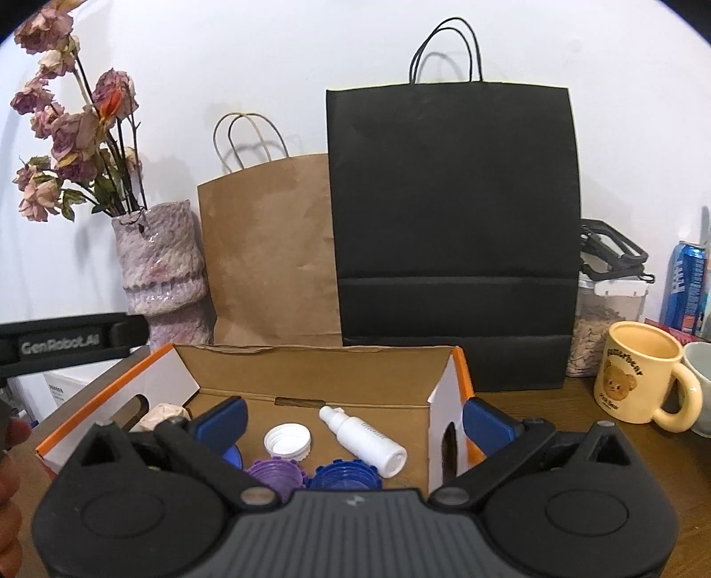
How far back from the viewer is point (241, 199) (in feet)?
1.259

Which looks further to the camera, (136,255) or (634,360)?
(136,255)

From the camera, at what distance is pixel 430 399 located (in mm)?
318

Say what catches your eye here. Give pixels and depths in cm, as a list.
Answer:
- cardboard box (311, 369): 33.3 cm
- blue cap (345, 478): 22.4 cm
- white cap (288, 441): 26.8 cm
- purple cap (276, 474): 22.6 cm
- white bottle (365, 443): 24.7 cm

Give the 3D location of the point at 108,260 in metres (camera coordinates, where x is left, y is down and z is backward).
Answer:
(0.516, -0.125, -0.534)

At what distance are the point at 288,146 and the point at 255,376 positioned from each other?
0.992ft

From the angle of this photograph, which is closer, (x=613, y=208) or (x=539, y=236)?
(x=539, y=236)

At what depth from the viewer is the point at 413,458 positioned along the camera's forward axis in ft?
0.856

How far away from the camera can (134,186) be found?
425 millimetres

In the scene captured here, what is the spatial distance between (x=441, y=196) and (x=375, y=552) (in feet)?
0.986

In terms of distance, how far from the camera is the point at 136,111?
0.403 m

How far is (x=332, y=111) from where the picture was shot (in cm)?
28.1

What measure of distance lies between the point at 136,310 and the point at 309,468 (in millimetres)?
326

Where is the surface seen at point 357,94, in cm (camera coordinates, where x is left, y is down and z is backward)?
(-0.1, -22.4, -27.1)

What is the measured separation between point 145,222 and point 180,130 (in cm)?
18.8

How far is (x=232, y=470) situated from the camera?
0.064m

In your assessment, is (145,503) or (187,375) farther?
(187,375)

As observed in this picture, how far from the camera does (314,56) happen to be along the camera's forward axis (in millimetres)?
339
